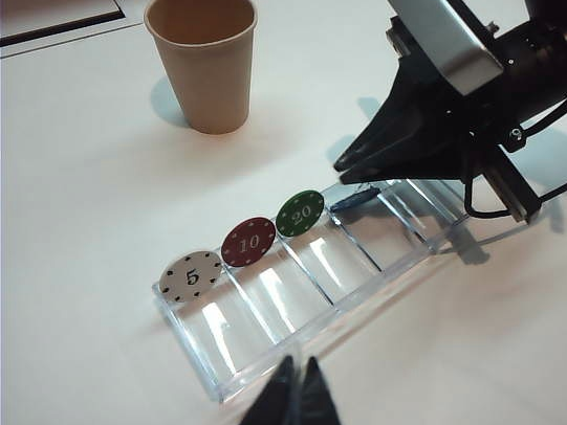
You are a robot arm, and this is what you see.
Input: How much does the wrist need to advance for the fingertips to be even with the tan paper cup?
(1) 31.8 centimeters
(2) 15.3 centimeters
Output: 1
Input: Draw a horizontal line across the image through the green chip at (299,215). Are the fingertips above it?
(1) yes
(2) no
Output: 2
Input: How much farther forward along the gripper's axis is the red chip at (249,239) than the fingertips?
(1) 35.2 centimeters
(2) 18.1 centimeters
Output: 2
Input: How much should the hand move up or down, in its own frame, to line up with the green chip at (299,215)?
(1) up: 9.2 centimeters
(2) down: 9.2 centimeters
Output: 2
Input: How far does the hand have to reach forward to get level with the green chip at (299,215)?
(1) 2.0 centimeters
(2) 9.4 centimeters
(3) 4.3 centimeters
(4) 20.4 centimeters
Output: 4
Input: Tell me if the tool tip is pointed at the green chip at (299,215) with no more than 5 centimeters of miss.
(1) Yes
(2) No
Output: 2
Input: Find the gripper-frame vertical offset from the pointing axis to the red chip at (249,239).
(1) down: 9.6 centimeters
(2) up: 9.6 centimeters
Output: 1
